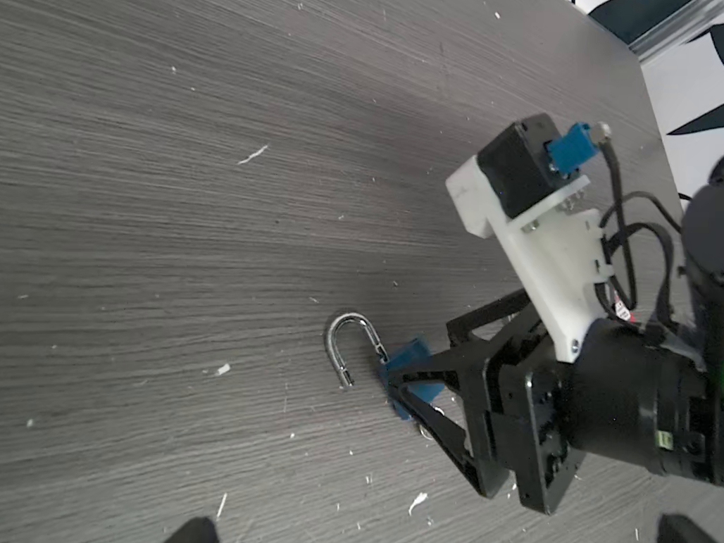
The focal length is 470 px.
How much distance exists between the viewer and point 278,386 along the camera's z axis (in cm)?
25.5

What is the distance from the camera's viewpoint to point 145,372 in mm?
226

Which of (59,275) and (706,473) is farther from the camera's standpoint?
(59,275)

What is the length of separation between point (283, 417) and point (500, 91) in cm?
36.7

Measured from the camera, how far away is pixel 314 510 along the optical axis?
24.6 cm

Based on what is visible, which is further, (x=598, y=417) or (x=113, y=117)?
(x=113, y=117)

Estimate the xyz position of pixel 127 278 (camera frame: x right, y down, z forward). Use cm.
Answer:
(-10.4, 0.3, 23.4)

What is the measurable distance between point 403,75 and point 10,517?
343 mm

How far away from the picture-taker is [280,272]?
0.275 m

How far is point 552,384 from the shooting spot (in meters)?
0.187

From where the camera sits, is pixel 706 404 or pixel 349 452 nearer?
pixel 706 404

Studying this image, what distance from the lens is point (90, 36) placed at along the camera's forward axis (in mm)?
258

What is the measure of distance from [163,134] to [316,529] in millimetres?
205

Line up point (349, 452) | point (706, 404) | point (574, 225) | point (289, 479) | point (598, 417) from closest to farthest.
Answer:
point (706, 404) → point (598, 417) → point (574, 225) → point (289, 479) → point (349, 452)

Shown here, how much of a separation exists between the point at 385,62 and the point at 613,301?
25.6 cm

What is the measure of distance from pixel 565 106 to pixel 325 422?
46.0cm

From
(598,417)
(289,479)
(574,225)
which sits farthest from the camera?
(289,479)

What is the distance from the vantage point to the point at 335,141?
1.065 ft

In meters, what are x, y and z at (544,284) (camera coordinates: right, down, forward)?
(0.077, 0.005, 0.187)

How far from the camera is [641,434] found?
16.9cm

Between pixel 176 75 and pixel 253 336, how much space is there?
0.140m

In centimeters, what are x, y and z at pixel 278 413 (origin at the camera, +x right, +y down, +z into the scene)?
(-4.0, 6.8, 25.1)

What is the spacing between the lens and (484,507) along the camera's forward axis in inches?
11.96
